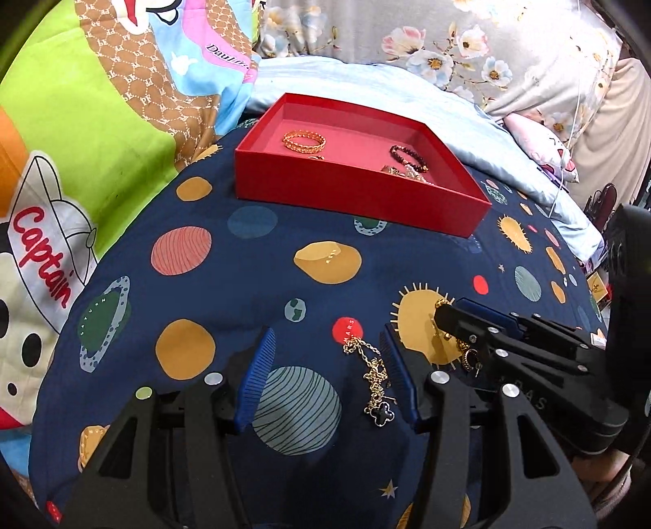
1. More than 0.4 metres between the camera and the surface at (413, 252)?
No.
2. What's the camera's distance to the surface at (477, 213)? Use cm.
21 centimetres.
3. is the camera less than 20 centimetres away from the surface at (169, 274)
Yes.
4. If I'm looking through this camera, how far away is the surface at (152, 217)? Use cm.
18 centimetres.
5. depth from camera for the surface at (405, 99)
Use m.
0.58 metres.
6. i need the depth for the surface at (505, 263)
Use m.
0.23 metres.
